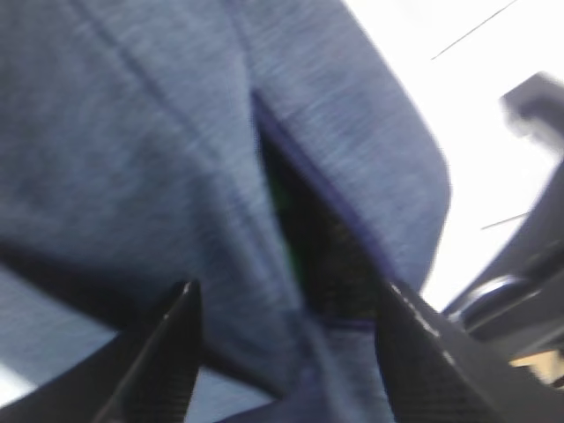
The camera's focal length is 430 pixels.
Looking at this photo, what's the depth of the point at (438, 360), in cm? 7.5
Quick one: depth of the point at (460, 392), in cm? 6.8
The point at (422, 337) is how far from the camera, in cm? 8.2
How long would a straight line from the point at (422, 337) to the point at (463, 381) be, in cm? 1.3
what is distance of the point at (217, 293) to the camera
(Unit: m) 0.111
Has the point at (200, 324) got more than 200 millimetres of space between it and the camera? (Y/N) N
